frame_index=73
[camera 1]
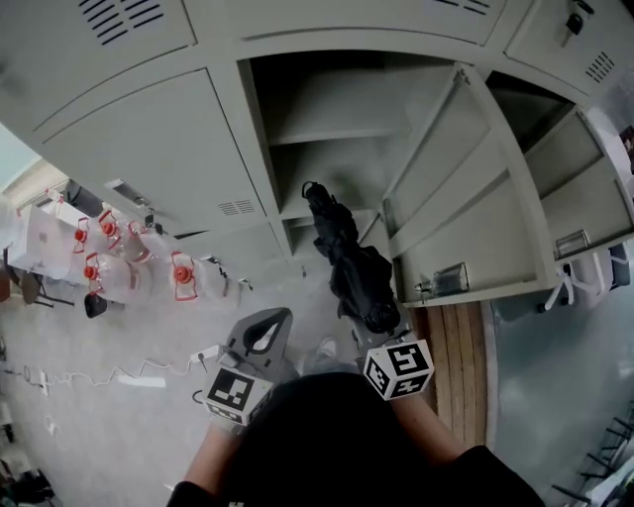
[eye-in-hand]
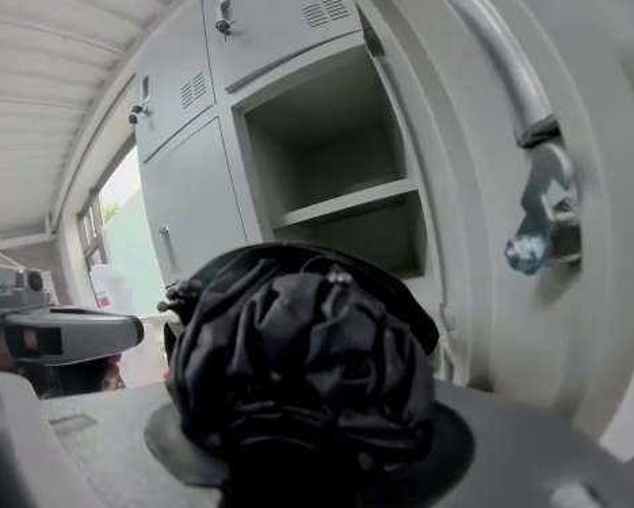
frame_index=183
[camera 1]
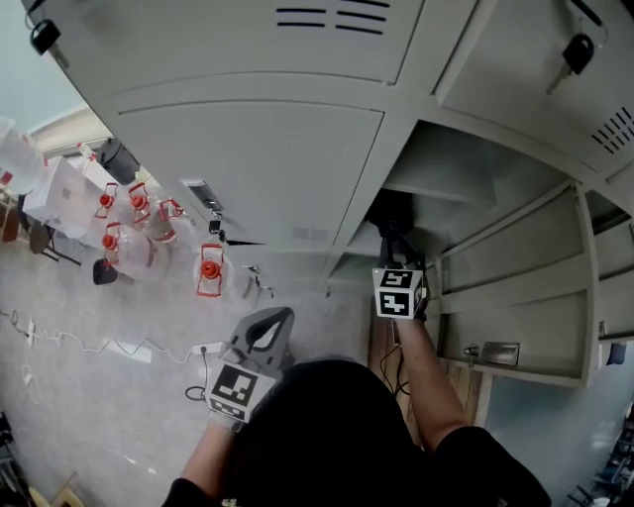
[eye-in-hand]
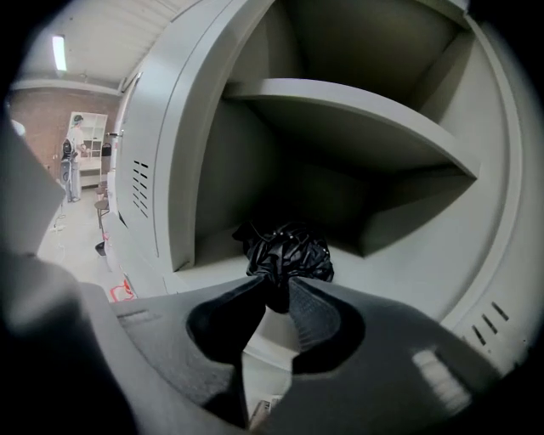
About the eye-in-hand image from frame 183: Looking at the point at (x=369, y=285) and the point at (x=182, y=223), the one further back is the point at (x=369, y=285).
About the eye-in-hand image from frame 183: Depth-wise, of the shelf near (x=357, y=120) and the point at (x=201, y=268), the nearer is the shelf near (x=357, y=120).
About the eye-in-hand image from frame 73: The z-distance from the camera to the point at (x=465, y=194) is 0.127 m.
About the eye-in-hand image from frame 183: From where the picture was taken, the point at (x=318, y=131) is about 0.153 m away.
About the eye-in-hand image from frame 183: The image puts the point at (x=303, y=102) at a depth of 0.090 m.
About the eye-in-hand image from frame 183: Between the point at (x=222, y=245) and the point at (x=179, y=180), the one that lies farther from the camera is the point at (x=222, y=245).
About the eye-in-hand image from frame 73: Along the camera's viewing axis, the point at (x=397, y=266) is 0.675 m out.
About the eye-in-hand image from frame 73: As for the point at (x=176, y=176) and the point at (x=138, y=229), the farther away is the point at (x=138, y=229).
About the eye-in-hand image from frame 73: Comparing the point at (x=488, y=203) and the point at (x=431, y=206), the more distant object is the point at (x=431, y=206).
